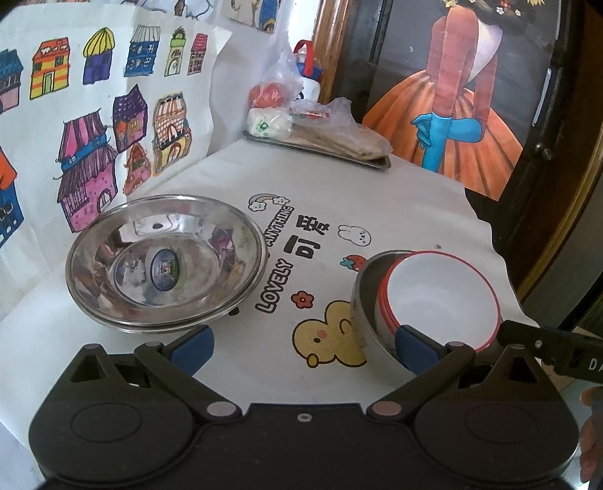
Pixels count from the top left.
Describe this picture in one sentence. A black two-jawed gripper is held over a pale table covering with cartoon prints, where shiny metal dishes and a red-rimmed white bowl sit near colourful drawings of houses and a picture of a figure in an orange skirt.
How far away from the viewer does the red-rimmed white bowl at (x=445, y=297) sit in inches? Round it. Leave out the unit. 7
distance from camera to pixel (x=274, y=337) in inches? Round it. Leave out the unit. 8
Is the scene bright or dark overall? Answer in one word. Bright
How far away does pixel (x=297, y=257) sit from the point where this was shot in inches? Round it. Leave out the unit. 11
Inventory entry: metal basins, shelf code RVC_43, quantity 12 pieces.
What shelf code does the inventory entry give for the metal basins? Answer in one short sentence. The shelf code is RVC_43.
